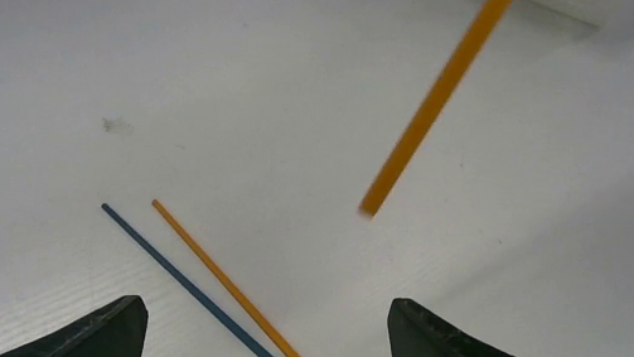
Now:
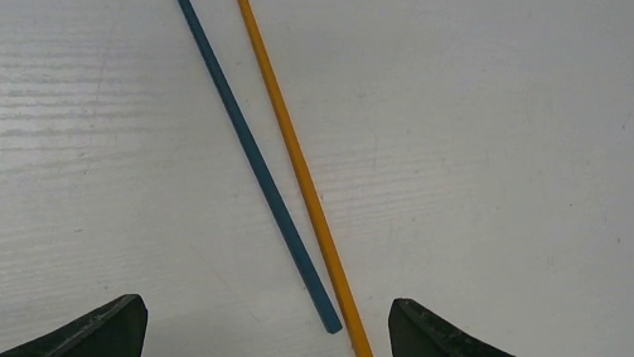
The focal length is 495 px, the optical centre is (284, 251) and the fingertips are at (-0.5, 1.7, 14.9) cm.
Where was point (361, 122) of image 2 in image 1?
[266, 248]
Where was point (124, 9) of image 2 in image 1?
[92, 247]
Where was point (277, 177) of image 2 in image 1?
[224, 306]
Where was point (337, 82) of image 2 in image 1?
[240, 230]
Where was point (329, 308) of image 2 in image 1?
out of view
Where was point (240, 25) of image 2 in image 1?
[164, 224]
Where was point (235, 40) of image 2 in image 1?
[164, 234]
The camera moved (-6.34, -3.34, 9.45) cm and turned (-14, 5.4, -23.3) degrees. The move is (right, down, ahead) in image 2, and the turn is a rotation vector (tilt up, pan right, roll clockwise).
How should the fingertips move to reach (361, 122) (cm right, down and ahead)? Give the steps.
Same point in image 1: (266, 248)
Lens distortion: small
Without the rotation = (266, 248) rotated by (14, -5.4, 23.3) degrees = (247, 110)
Shift in x = 247 - 361 = -114 px
Pixels from centre = 247 - 284 = -37 px
Depth = (focal length · move right - pixels from centre · move ahead) / shift = (495 · (-6.34) - (-37) · 9.45) / (-114) = (-3138.3 - (-349.65)) / (-114) = -2788.65 / (-114) = 24.5 cm
Right of the camera = (x - centre x) · depth / focal length = (361 - 284) · 24.5 / 495 = 3.8 cm
Down from the camera = (y - centre y) · depth / focal length = (122 - 251) · 24.5 / 495 = -6.4 cm
From the fingertips = (right, down, depth) - fingertips = (3.8, -6.4, 24.5) - (-0.5, 1.7, 14.9) = (4.3, -8.1, 9.6) cm
Would the fingertips close on that exact spot? no
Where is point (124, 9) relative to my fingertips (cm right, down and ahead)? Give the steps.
Same point in image 1: (92, 247)
Lens distortion: small
Without the rotation = (92, 247) rotated by (14, -5.4, 23.3) degrees = (70, 29)
Shift in x = 70 - 124 = -54 px
Pixels from centre = 70 - 284 = -214 px
Depth = (focal length · move right - pixels from centre · move ahead) / shift = (495 · (-6.34) - (-214) · 9.45) / (-54) = (-3138.3 - (-2022.3)) / (-54) = -1116 / (-54) = 20.7 cm
Right of the camera = (x - centre x) · depth / focal length = (124 - 284) · 20.7 / 495 = -6.7 cm
Down from the camera = (y - centre y) · depth / focal length = (9 - 251) · 20.7 / 495 = -10.1 cm
From the fingertips = (right, down, depth) - fingertips = (-6.7, -10.1, 20.7) - (-0.5, 1.7, 14.9) = (-6.2, -11.8, 5.8) cm
Would the fingertips close on that exact spot? no
